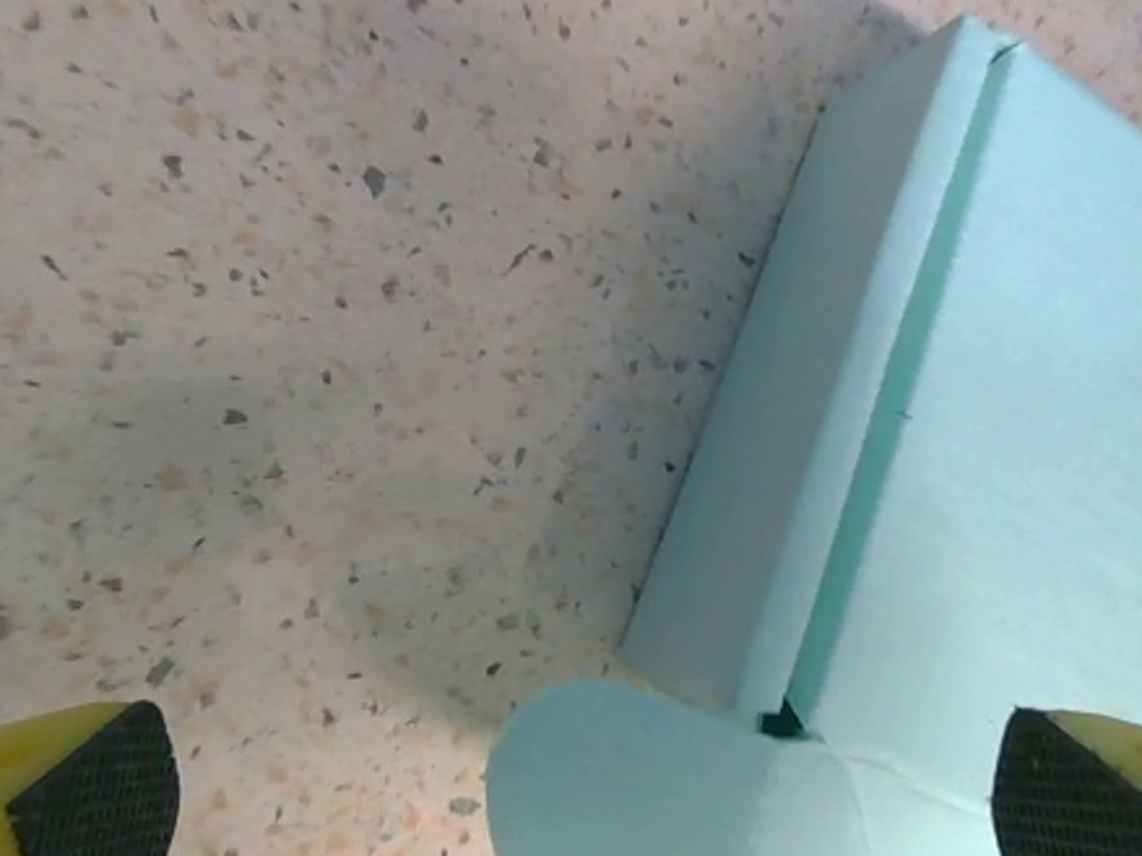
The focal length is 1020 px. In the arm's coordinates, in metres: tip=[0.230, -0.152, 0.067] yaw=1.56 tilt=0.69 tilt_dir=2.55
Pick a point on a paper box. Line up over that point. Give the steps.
Paper box: at (1052, 441)
Going straight down, the gripper lands at: (422, 657)
Offset right in the picture ≈ 0.078 m
Offset up in the picture ≈ 0.032 m
Picture right, in the arm's axes = (cos(yaw), sin(yaw)) = (cos(1.56), sin(1.56)) = (0.011, 1.000)
Picture up, in the arm's axes = (-sin(yaw), cos(yaw)) = (-1.000, 0.011)
Move = offset right × picture right + offset up × picture up = 0.078 × (0.011, 1.000) + 0.032 × (-1.000, 0.011) = (-0.031, 0.078) m
Target = tip + move = (0.230, -0.152) + (-0.031, 0.078) = (0.199, -0.074) m
Length of the move = √((-0.031)² + 0.078²) = 0.084 m
Already lined up (within 0.02 m)? 0.084 ≥ 0.02, so no
